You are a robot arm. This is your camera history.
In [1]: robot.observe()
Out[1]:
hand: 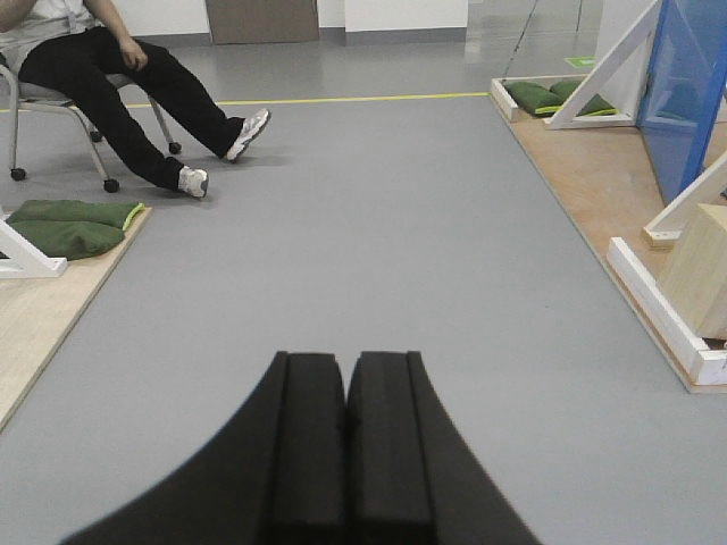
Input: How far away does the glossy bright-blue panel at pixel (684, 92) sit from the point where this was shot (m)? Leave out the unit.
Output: 1.91
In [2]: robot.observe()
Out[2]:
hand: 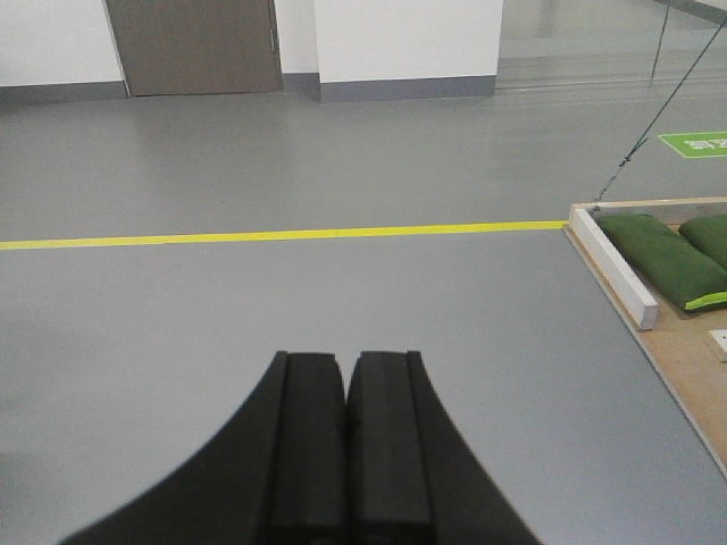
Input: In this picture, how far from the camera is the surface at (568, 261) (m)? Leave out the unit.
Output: 1.70
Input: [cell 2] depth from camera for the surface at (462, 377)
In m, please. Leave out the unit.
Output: 1.32
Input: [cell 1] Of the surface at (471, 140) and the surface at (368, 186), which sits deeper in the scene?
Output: surface at (471, 140)
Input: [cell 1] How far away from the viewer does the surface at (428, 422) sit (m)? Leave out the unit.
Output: 0.13
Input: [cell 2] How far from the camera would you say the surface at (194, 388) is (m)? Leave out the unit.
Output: 1.33
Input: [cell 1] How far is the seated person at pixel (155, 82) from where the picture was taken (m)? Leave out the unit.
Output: 2.34
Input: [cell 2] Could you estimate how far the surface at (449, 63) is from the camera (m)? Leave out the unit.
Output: 3.02
